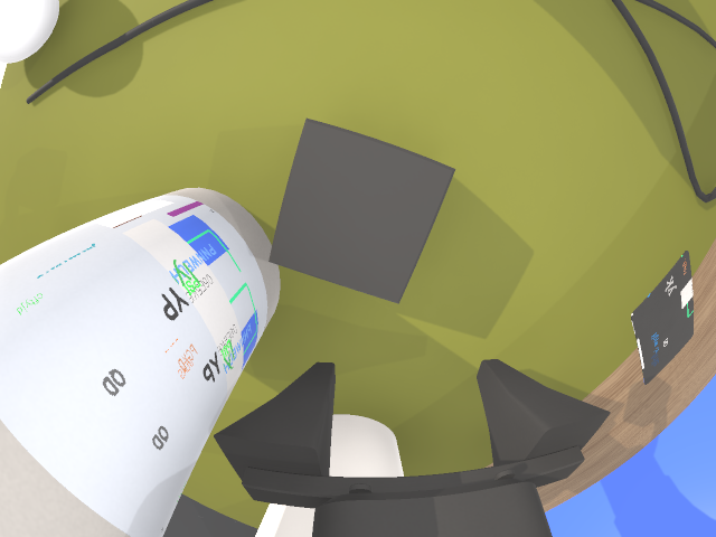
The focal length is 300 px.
Input: Are the camera and the bottle at x=124, y=360 more than 70 mm apart?
Output: No
Input: Which is nearer in depth, the surface at x=338, y=420 or the surface at x=453, y=126?
Output: The surface at x=453, y=126
Input: Roughly how far is the block at x=357, y=210 from the surface at x=531, y=101 in the actual scene? I need it in mm. A rough figure will do.
Output: 70 mm
